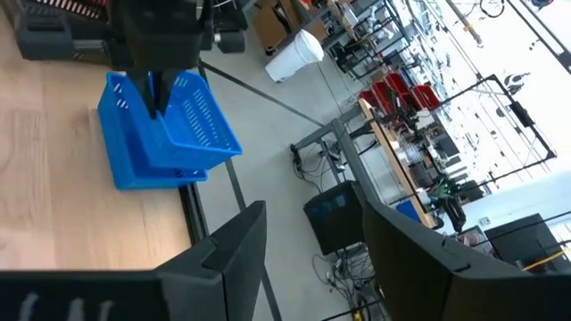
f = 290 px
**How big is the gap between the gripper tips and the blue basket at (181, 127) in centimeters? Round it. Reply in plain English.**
36cm in a straight line.

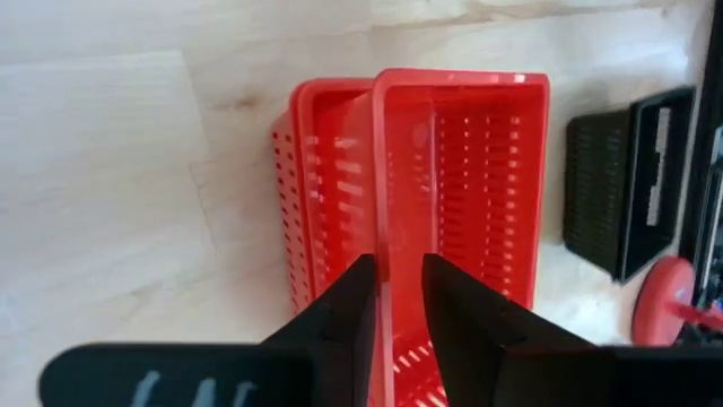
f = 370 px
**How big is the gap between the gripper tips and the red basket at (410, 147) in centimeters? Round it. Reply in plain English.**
11cm in a straight line.

